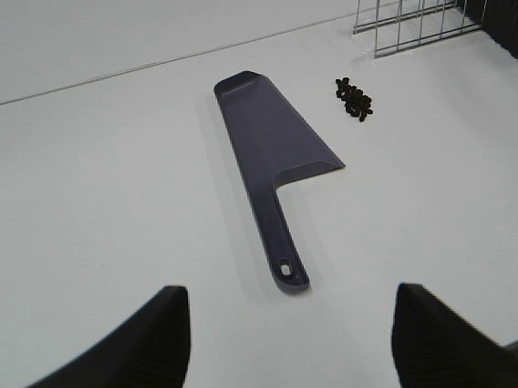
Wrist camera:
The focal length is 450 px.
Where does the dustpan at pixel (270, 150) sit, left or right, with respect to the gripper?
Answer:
Left.
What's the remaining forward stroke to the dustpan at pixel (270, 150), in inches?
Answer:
Approx. 16.6 inches.
